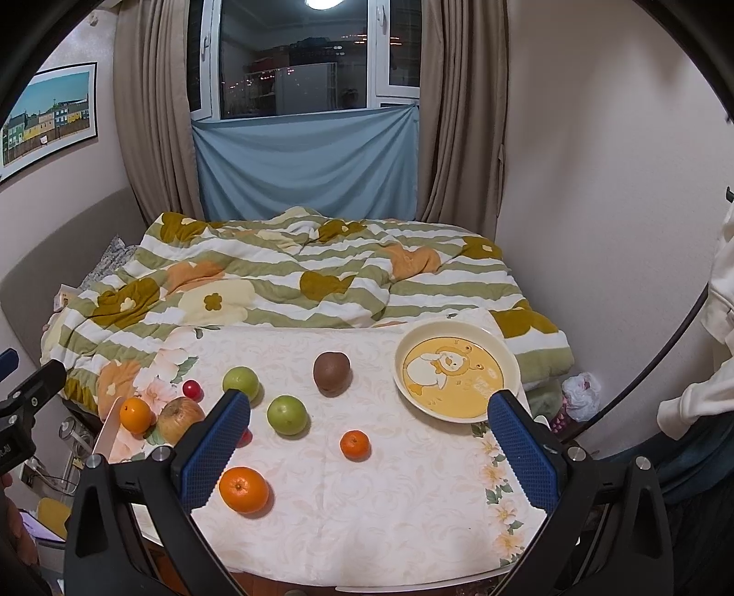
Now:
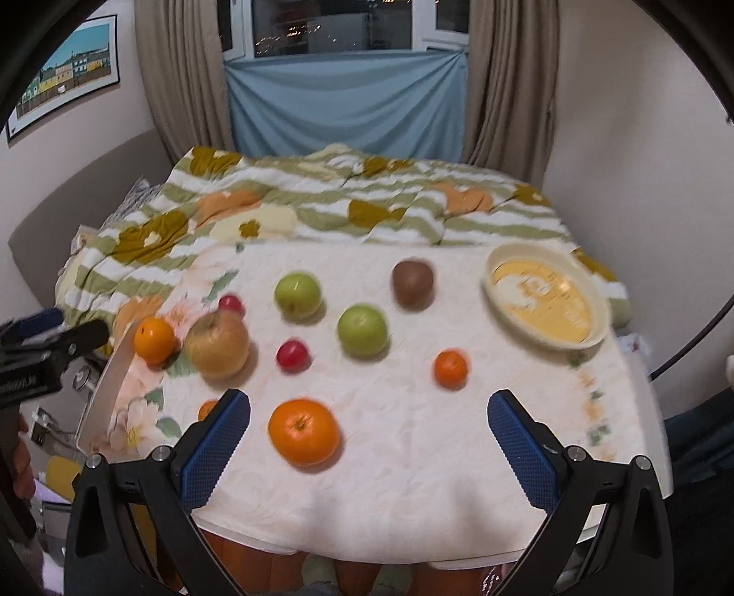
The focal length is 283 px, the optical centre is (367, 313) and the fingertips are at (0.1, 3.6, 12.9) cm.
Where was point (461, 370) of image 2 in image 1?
[361, 447]
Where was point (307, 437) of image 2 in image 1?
[244, 495]
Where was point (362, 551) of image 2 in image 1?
[287, 574]
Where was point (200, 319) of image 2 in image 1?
[168, 404]
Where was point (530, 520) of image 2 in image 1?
[421, 562]
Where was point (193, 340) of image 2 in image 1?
[164, 421]
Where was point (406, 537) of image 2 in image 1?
[317, 567]
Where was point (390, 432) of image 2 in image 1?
[307, 492]
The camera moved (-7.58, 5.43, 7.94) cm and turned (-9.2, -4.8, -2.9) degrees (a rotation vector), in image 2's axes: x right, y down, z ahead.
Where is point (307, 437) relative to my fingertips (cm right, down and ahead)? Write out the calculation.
Match in image 1: (244, 495)
Lens distortion: too large to triangulate
Depth by eye ~ 19.4 cm
Right of the camera ~ -4.5 cm
Down from the camera ~ 9.3 cm
Offset = (right, down, depth) - fingertips = (-4.5, 9.3, 19.4) - (0.1, 3.6, 12.9) = (-4.6, 5.7, 6.5) cm
Would the fingertips close on that exact spot? no
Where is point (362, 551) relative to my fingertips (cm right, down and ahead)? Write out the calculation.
Match in image 1: (287, 574)
Lens distortion: too large to triangulate
Depth by eye ~ 16.1 cm
Right of the camera ~ -0.4 cm
Down from the camera ~ 18.5 cm
Offset = (right, down, depth) - fingertips = (-0.4, 18.5, 16.1) - (0.1, 3.6, 12.9) = (-0.5, 14.9, 3.2) cm
Would the fingertips close on that exact spot? no
